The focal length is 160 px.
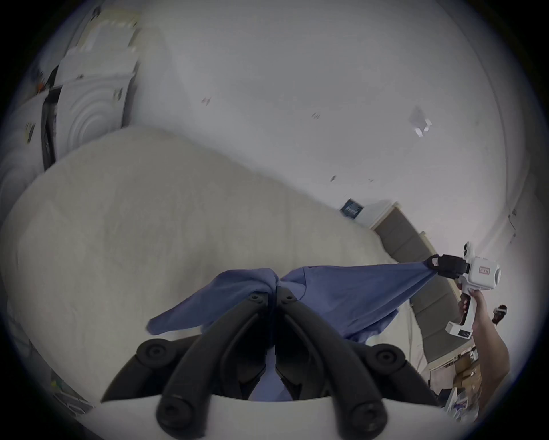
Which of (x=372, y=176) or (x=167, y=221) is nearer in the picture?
(x=167, y=221)

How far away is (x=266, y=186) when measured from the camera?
2.815 ft

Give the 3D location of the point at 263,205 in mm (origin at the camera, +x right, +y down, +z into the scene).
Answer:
(-50, -68, 704)

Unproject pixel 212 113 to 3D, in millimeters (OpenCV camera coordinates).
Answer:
(-379, -646, 793)

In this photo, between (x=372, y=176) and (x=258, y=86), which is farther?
(x=372, y=176)

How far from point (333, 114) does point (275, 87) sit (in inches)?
14.60

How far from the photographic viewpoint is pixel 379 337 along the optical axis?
442mm

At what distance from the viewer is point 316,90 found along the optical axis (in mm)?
714

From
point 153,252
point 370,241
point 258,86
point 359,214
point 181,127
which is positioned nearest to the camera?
point 153,252

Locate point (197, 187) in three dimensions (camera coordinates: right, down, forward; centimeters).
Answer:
(-29.4, -12.6, 56.6)

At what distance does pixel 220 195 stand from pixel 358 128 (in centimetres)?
92.3

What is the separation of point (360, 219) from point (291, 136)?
0.888 meters

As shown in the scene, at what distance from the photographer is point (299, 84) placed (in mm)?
695

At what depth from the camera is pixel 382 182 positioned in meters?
1.058

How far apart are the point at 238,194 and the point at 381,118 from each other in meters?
1.025

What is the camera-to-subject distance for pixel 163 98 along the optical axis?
27.05 inches

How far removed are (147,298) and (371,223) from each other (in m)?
1.511

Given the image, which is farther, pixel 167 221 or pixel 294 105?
pixel 294 105

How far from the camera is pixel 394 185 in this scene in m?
1.064

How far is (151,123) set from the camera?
0.771 metres

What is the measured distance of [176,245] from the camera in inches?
14.57

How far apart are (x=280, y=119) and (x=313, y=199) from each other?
21.85 inches

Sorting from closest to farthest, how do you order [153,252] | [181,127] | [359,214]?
[153,252] → [181,127] → [359,214]
